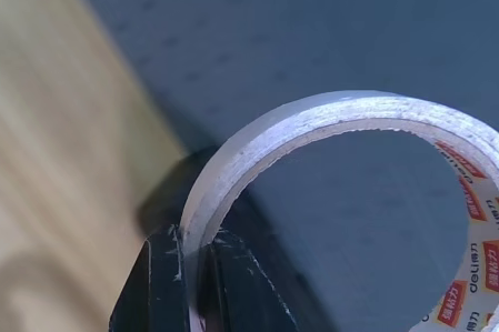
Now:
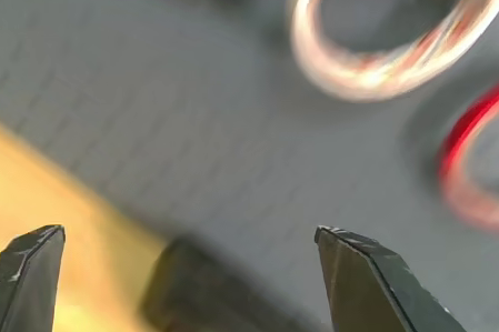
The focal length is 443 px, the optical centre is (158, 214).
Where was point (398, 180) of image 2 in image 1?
hidden
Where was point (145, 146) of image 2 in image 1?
[208, 25]
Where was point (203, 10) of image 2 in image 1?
out of view
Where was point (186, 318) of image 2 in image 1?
hidden
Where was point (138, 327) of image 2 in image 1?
[129, 224]
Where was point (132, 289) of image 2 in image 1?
[137, 183]
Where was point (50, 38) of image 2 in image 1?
out of view
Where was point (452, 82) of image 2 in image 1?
out of view
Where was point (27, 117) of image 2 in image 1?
out of view
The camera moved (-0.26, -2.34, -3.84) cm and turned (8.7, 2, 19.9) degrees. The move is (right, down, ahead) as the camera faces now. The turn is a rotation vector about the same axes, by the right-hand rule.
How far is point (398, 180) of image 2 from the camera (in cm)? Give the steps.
Same point in image 1: hidden, so can't triangulate
Depth by eye: about 27.5 cm
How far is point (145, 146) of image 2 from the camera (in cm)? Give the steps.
Same point in image 1: (208, 25)
Lens distortion: small
Corrected for the turn = (208, 25) rotated by (-8.7, -2, -19.9) degrees = (138, 96)
Disparity in y = 96 - 146 = -50 px
Pixels from centre = 96 - 214 = -118 px
Depth = (focal length * move down - pixels from centre * move ahead) / disparity = (443 * (-2.34) - (-118) * (-3.84)) / (-50) = (-1036.62 - 453.12) / (-50) = -1489.74 / (-50) = 29.8 cm
